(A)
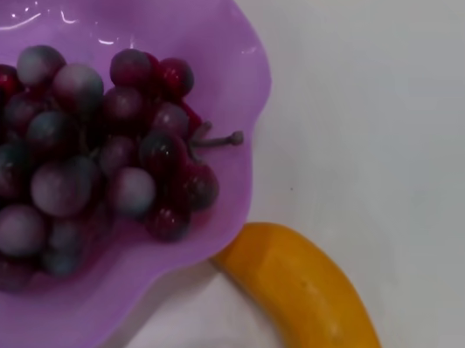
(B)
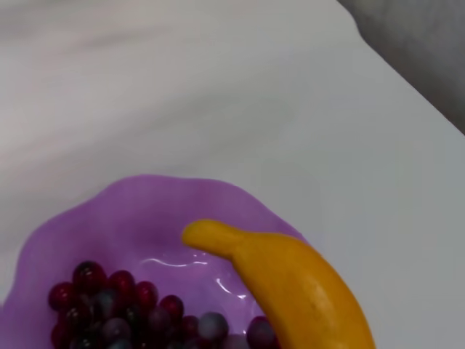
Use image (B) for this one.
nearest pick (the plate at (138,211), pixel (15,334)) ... Pixel (15,334)
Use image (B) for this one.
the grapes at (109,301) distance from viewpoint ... 27 centimetres
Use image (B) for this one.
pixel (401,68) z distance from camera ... 59 centimetres
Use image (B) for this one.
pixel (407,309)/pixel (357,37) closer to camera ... Pixel (407,309)
